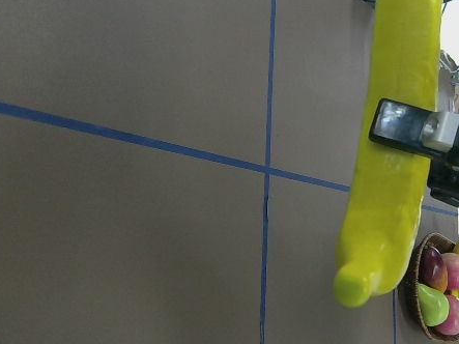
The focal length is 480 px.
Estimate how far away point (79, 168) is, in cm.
47.2
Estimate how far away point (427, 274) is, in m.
1.01
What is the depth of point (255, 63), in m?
0.70
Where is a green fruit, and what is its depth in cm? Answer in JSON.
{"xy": [433, 304], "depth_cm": 97.5}
